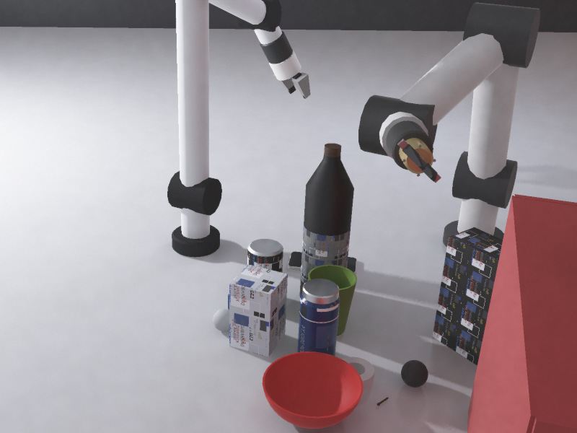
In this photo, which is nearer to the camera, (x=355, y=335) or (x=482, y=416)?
(x=482, y=416)

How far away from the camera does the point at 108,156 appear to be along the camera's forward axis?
194.0cm

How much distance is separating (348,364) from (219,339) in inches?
9.88

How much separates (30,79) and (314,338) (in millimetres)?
2165

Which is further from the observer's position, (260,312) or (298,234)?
(298,234)

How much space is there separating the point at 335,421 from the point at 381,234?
0.69 metres

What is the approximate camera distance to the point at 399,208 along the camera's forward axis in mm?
1678

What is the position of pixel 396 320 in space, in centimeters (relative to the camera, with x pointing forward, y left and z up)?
(121.6, -20.2, -19.4)

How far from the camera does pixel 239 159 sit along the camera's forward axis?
195.8 cm

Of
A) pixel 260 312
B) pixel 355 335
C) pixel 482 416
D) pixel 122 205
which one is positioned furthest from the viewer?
pixel 122 205

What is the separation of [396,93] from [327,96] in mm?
312

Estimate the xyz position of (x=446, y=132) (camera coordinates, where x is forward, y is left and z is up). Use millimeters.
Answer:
(2295, -556, 297)

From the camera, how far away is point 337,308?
1.04 m

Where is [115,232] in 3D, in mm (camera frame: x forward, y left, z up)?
(1491, 398, -37)

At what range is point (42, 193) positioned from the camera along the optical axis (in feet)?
5.49

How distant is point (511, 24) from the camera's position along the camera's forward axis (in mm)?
1152

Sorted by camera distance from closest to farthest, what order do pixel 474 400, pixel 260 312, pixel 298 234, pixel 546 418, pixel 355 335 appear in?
1. pixel 546 418
2. pixel 474 400
3. pixel 260 312
4. pixel 355 335
5. pixel 298 234

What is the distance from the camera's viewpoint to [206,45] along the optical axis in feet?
4.11

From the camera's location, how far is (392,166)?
1961mm

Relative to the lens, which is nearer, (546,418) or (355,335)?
(546,418)

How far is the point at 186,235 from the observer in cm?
140.7

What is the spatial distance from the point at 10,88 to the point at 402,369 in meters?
2.15

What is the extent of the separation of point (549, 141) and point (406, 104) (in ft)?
4.26
